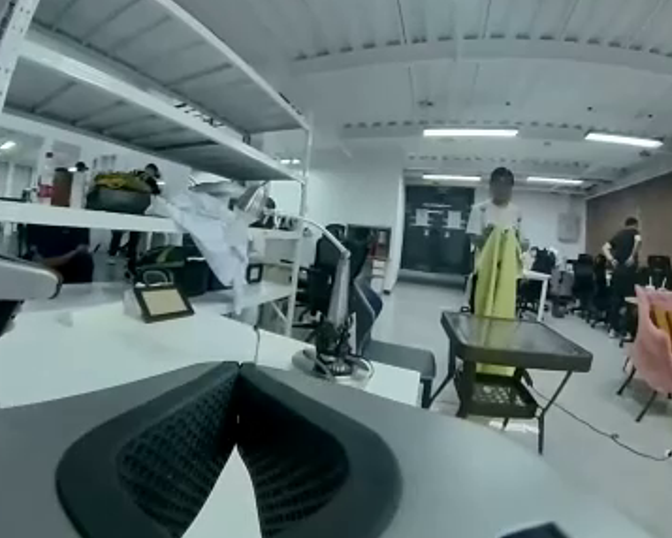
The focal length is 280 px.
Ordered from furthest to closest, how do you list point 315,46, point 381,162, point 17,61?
point 381,162, point 315,46, point 17,61

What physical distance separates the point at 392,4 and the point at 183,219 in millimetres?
2334

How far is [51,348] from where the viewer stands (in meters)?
0.36

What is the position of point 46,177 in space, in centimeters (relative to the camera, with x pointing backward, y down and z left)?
(-68.0, -32.1, 109.3)

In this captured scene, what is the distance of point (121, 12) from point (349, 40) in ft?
7.33

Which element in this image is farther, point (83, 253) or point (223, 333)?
point (83, 253)

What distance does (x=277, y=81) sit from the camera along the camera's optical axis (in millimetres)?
2656

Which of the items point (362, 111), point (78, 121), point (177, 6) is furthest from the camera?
point (362, 111)

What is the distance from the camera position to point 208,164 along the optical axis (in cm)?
159.5

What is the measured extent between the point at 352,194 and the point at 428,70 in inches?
108.22

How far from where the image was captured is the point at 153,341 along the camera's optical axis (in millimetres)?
528

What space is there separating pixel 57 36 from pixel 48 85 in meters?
0.55

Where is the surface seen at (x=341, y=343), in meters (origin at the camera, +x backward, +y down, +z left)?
(-0.508, 0.128, -0.012)

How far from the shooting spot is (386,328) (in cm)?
362.5

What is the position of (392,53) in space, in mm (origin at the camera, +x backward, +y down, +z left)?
(-2297, -1955, -656)

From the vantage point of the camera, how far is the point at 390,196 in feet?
16.96

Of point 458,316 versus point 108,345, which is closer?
point 108,345

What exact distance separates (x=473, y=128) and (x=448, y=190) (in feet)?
7.17

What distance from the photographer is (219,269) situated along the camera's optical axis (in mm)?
1162

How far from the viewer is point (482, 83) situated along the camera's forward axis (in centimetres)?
285.4

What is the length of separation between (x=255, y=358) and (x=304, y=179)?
166.7 centimetres

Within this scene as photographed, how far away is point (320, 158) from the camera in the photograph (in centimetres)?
527.1

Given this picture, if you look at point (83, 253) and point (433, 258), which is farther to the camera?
point (433, 258)
